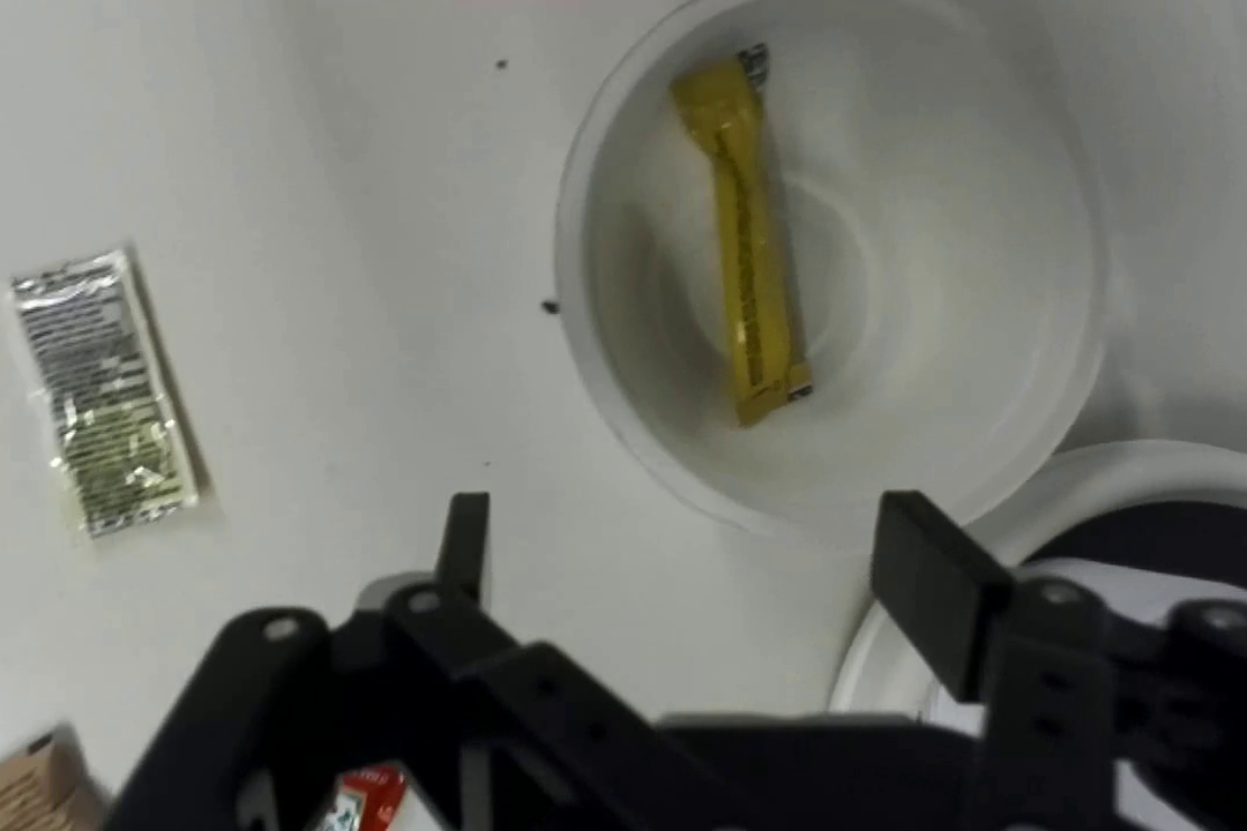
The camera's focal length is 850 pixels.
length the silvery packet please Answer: Somewhere around 3.1 in.
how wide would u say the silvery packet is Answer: Approximately 1.4 in.
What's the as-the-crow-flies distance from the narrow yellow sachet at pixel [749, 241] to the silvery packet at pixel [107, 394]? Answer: That's roughly 7.7 in.
